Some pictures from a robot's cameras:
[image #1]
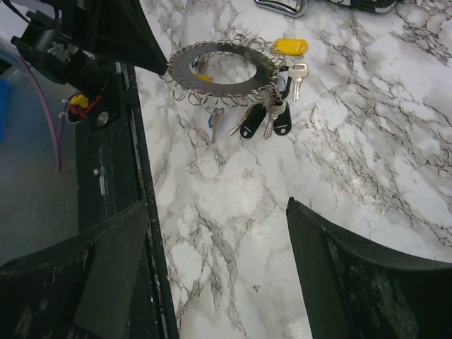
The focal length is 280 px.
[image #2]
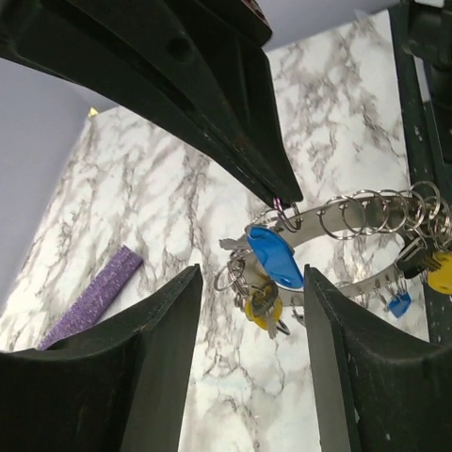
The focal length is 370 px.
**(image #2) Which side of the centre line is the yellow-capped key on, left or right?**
right

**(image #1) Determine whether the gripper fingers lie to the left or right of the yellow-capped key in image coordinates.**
left

